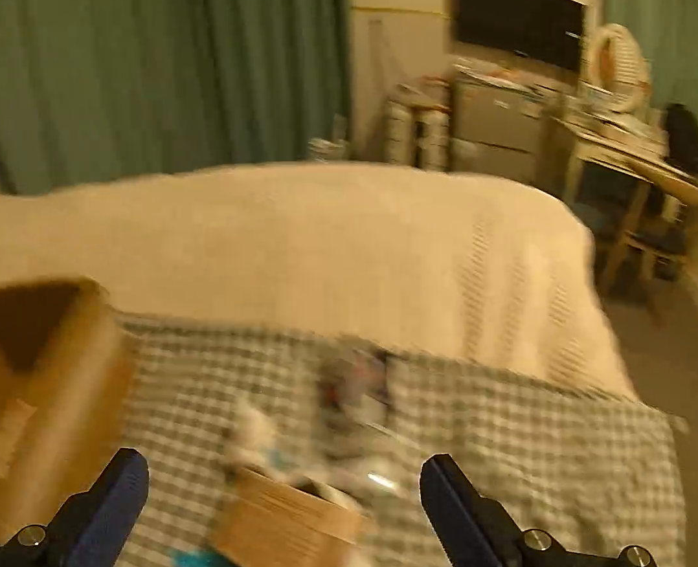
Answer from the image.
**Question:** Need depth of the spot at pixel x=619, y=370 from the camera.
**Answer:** Approximately 42.0 cm

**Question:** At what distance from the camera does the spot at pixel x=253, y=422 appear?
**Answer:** Approximately 33.5 cm

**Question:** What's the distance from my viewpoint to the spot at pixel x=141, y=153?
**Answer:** Approximately 162.7 cm

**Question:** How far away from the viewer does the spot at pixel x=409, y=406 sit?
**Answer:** Approximately 39.6 cm

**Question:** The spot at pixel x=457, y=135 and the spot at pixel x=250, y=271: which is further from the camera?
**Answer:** The spot at pixel x=457, y=135

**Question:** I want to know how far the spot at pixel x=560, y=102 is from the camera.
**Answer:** Approximately 180.9 cm

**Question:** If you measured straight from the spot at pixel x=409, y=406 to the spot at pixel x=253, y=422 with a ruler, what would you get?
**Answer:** Approximately 16.1 cm

